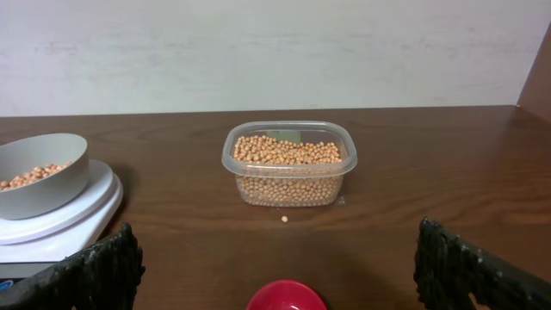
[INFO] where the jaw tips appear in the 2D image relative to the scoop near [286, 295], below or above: above
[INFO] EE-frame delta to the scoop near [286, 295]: right 1.0 cm, down 12.6 cm, forward 8.5 cm
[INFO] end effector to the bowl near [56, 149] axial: 24.4 cm
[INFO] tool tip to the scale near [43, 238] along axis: 15.0 cm
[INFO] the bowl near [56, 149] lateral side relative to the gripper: left
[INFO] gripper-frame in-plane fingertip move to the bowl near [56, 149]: left 27.3 cm, down 6.8 cm
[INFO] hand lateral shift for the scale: left 23.8 cm
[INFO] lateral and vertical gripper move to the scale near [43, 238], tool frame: left 23.8 cm, down 12.7 cm
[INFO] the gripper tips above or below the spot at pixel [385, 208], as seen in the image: below
